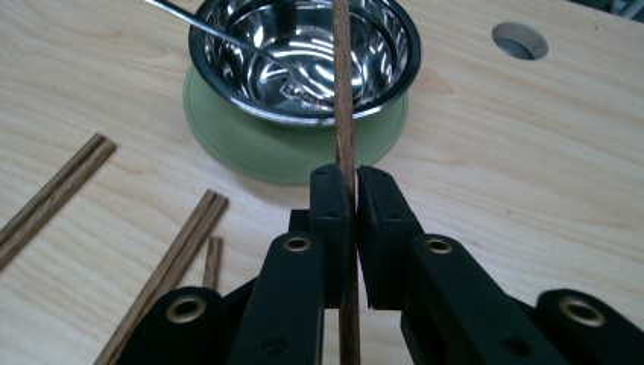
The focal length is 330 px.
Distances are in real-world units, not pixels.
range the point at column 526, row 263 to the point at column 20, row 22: 0.396 m
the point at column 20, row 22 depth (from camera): 0.254 m
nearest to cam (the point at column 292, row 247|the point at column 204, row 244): the point at column 292, row 247
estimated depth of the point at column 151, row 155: 0.208 m
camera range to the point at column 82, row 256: 0.176 m
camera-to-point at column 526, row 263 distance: 0.192 m
